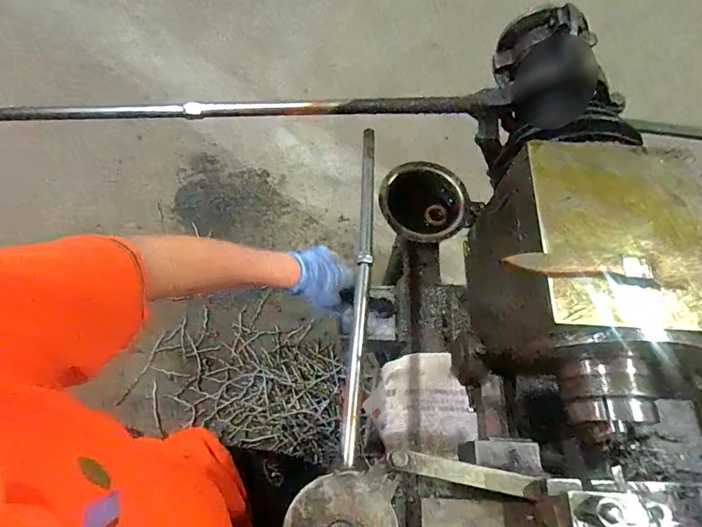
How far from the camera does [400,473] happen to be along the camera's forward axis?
0.396 m

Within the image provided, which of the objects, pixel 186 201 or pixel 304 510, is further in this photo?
pixel 186 201

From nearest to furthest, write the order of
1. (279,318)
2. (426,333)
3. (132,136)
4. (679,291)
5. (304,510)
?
1. (679,291)
2. (304,510)
3. (426,333)
4. (279,318)
5. (132,136)

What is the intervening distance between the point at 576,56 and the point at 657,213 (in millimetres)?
212

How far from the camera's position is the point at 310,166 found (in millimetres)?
1579

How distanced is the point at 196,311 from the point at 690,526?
1235mm

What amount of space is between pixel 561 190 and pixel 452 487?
28.7cm

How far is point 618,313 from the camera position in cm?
33.3

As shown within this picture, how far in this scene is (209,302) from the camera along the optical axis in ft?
4.414

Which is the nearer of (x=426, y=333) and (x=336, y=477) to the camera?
(x=336, y=477)

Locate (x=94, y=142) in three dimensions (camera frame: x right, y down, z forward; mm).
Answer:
(-860, -405, 1466)

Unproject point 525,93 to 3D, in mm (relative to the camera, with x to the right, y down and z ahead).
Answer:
(202, -197, 506)

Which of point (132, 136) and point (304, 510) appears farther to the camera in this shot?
point (132, 136)

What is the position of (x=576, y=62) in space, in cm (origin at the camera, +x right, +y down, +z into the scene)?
(24.6, -21.9, 47.6)

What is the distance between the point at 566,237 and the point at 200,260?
0.368 metres

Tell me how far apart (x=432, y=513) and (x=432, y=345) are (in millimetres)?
265

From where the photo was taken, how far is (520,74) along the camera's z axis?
49.8 cm

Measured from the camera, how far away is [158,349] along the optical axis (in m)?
1.293

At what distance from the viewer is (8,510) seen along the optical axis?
6.35 inches

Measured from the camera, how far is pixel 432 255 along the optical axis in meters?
0.685

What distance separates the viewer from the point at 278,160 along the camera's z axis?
1581mm

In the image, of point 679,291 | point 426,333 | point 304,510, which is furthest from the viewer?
point 426,333

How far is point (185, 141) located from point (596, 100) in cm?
138.0
